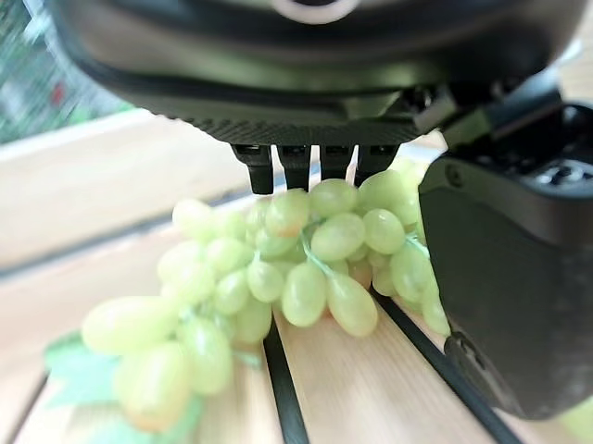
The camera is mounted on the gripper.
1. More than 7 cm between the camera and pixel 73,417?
Yes.
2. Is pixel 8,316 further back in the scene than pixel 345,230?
Yes.
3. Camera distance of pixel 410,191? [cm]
13.1
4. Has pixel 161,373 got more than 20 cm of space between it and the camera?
No.
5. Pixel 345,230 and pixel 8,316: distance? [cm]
20.1
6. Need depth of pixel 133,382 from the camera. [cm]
10.8
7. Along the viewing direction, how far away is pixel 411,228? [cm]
13.1
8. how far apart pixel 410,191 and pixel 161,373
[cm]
13.1
